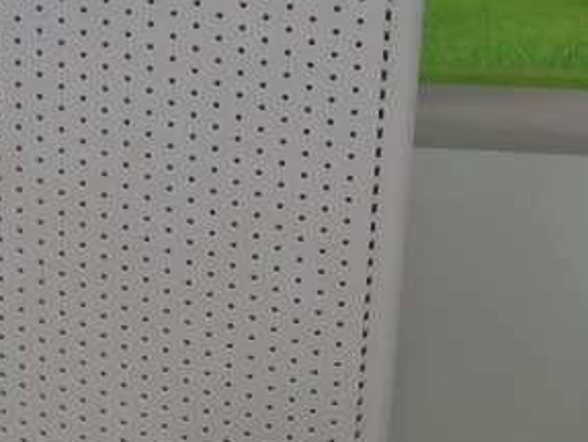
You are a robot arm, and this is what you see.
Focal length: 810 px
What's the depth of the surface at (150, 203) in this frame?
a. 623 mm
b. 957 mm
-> a
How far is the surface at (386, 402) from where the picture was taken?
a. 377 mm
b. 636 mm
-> b
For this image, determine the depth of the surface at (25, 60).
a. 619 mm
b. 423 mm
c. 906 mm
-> a
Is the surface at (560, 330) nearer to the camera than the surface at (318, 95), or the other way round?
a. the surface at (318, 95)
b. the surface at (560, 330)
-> a
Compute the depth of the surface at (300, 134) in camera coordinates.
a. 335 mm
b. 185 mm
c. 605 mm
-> c
